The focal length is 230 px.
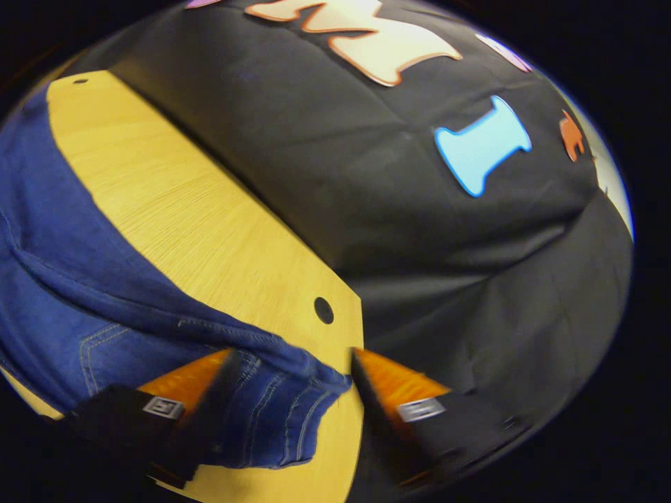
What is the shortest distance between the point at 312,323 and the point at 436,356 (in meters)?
0.424

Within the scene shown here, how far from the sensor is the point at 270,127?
1.037 feet

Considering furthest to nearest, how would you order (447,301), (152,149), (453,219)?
1. (447,301)
2. (453,219)
3. (152,149)

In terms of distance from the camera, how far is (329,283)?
0.472 m

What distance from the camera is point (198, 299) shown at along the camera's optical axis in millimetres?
207

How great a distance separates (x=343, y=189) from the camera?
0.383 metres

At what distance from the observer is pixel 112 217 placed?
15.2cm

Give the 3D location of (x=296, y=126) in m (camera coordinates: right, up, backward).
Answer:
(-0.055, 0.236, -0.316)

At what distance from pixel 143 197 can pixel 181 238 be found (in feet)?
0.284

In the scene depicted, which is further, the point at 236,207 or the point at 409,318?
the point at 409,318

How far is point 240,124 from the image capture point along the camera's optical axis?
0.310 meters

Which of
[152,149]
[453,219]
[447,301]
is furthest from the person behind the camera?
[447,301]

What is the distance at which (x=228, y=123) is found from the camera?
30.8cm

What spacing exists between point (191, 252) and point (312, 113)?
0.303 meters

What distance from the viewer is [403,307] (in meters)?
0.579

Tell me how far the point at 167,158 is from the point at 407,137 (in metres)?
0.404

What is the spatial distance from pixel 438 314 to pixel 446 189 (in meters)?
0.411

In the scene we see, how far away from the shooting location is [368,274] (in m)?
0.519

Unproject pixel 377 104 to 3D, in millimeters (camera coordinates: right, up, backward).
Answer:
(81, 273, -292)

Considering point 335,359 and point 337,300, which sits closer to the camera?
point 335,359

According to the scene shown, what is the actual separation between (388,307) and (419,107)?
52.7 centimetres

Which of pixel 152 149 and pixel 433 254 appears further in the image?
pixel 433 254

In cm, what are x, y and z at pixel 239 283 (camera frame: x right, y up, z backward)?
(-12.5, -4.9, -27.1)
